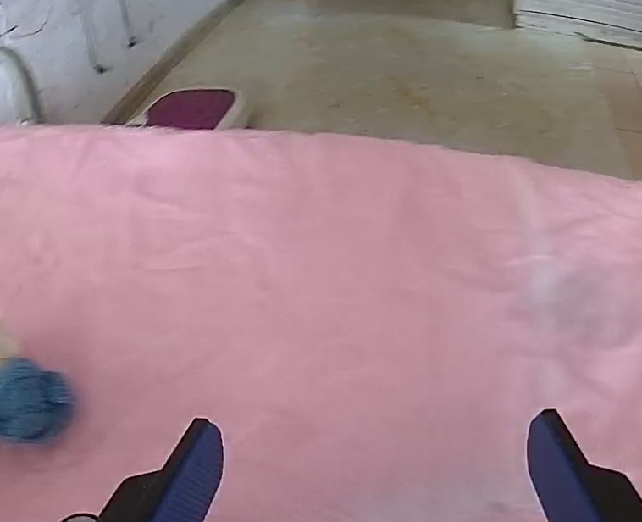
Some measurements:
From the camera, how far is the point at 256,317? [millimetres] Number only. 208
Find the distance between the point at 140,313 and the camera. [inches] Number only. 8.6
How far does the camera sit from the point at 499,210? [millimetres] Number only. 228
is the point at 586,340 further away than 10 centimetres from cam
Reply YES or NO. YES
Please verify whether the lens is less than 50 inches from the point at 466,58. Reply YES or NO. NO
